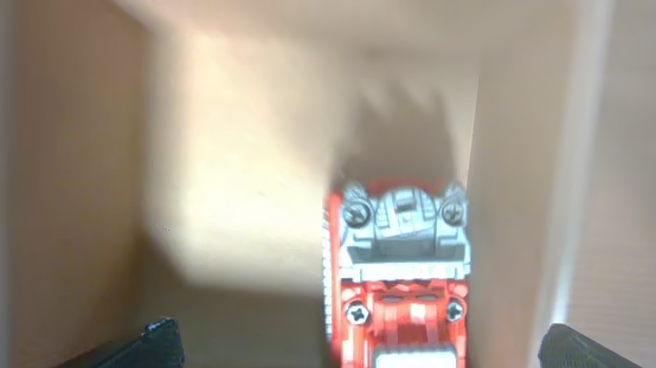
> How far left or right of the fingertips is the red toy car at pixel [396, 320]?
1.7cm right.
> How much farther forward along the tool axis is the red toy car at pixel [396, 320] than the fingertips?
About 5.5cm.
